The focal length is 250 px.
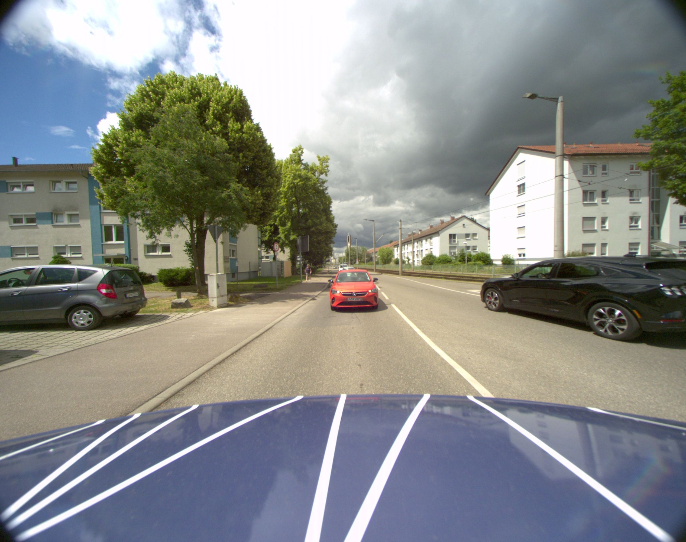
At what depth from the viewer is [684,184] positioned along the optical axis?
14642 mm

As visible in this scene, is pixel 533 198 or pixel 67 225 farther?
pixel 533 198

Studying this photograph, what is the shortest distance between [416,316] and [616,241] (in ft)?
102

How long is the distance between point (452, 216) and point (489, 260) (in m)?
23.9

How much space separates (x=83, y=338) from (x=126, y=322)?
162cm

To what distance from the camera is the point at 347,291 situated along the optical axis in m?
8.68

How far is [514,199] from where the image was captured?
107 ft

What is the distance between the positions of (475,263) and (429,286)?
64.2 feet

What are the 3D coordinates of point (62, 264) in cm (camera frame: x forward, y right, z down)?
(1786, -2012, -48)

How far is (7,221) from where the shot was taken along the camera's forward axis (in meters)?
20.2

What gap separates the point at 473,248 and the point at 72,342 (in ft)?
198

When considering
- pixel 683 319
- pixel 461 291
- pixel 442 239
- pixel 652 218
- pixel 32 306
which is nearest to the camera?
pixel 683 319

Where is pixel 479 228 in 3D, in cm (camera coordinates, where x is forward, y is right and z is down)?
(5402, 2998, -934)

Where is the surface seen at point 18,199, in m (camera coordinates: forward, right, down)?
(20.19, -26.27, -5.79)

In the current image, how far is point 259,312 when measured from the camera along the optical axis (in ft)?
29.7

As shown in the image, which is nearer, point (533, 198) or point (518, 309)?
point (518, 309)

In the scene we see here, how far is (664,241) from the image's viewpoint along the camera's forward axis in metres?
25.5

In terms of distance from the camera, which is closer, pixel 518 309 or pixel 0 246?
pixel 518 309

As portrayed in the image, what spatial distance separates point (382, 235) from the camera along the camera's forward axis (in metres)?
45.3

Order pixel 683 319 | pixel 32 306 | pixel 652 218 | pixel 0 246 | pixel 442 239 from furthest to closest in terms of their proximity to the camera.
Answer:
1. pixel 442 239
2. pixel 652 218
3. pixel 0 246
4. pixel 32 306
5. pixel 683 319

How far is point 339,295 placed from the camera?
871cm

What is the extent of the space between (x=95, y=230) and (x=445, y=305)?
26.8 meters

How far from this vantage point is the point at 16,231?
20.3 metres
